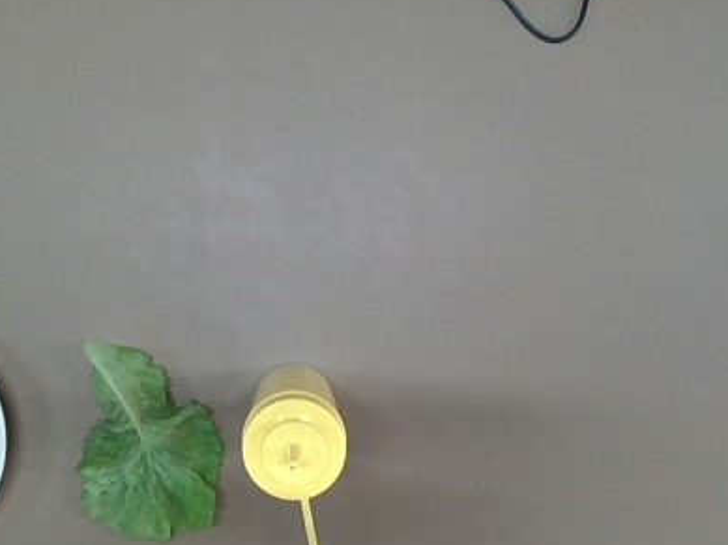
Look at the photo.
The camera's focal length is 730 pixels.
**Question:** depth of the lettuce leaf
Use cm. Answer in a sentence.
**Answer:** I'd say 57.1 cm.

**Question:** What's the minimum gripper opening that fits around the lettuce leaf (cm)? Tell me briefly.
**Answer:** Probably around 11.2 cm.

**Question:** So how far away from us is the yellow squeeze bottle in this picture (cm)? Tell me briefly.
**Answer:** 41.1 cm.

